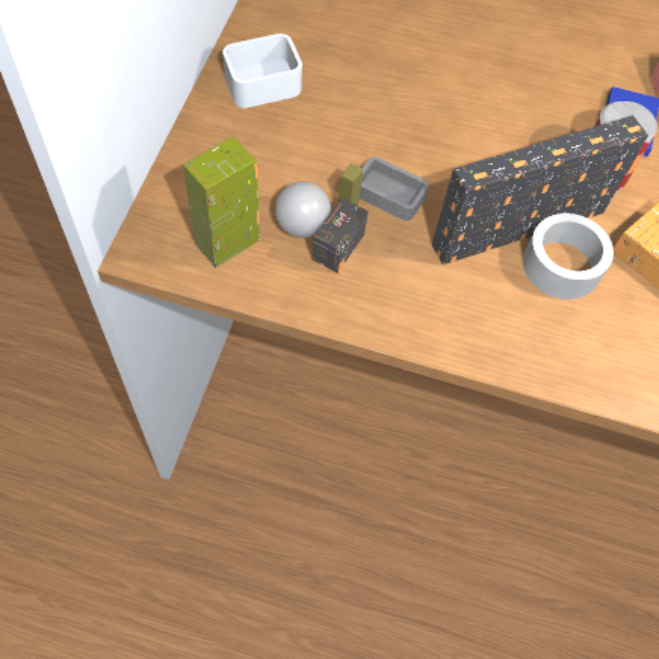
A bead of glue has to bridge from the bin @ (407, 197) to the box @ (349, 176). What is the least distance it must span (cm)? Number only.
1.1
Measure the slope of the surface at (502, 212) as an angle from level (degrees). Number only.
90
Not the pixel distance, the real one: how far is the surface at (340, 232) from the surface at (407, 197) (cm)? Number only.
14.3
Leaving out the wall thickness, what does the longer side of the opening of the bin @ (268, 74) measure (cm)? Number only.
9.4
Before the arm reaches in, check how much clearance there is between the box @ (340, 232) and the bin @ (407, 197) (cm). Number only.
4.9
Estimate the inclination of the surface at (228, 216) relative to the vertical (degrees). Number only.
0
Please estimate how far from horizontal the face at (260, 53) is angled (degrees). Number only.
89
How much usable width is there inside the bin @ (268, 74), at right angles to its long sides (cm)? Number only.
7.1
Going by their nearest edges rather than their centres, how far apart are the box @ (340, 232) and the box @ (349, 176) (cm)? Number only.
1.3
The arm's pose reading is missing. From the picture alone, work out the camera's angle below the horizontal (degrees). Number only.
62
